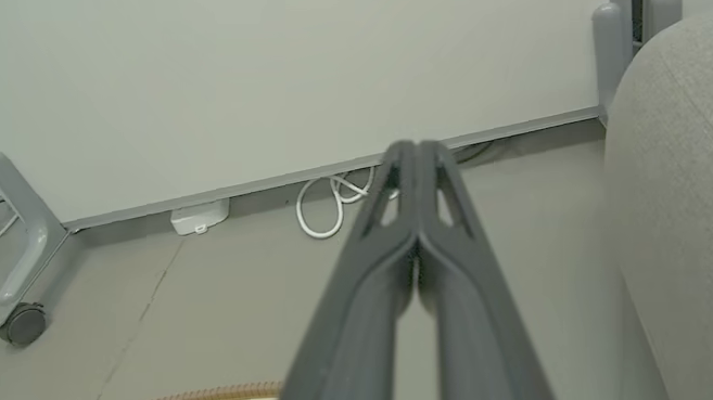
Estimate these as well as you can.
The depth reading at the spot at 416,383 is 62.1 centimetres.
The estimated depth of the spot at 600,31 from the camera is 68.6 centimetres.
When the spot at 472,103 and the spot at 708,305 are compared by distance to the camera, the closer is the spot at 708,305.
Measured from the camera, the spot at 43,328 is 91.4 centimetres away.
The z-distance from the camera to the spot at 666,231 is 33.9 centimetres.
